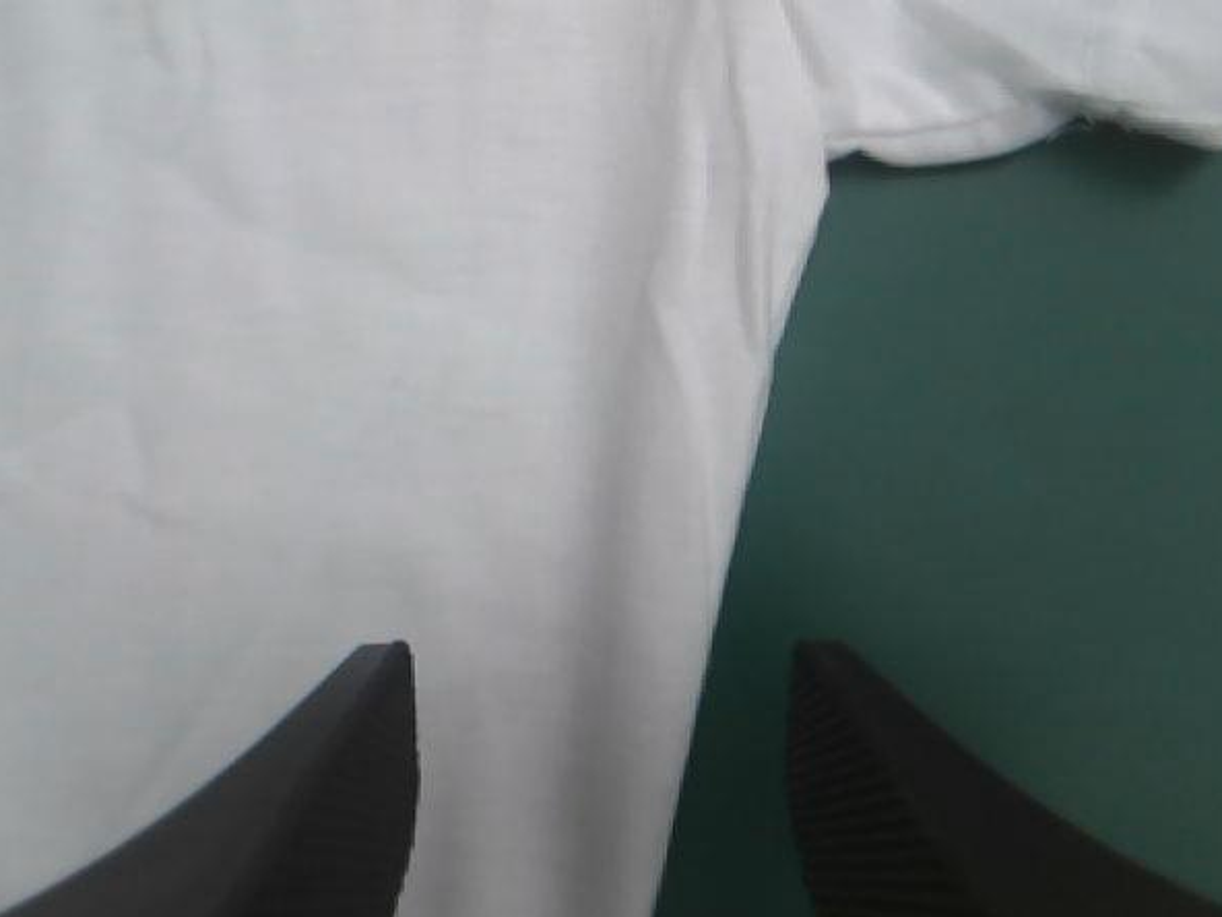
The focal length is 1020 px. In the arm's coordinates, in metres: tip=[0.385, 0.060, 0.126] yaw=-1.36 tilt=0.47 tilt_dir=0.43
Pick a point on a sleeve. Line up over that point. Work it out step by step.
Sleeve: pixel (1037, 85)
Where the gripper would land: (620, 667)
Offset right in the picture ≈ 0.068 m
Offset up in the picture ≈ 0.100 m
Picture right, in the arm's axes = (cos(yaw), sin(yaw)) = (cos(-1.36), sin(-1.36)) = (0.209, -0.978)
Picture up, in the arm's axes = (-sin(yaw), cos(yaw)) = (0.978, 0.209)
Move = offset right × picture right + offset up × picture up = 0.068 × (0.209, -0.978) + 0.100 × (0.978, 0.209) = (0.112, -0.046) m
Target = tip + move = (0.385, 0.060) + (0.112, -0.046) = (0.497, 0.014) m
Length of the move = √(0.112² + (-0.046)²) = 0.121 m
Lined up to begin with (within 0.02 m)? 0.121 ≥ 0.02, so no
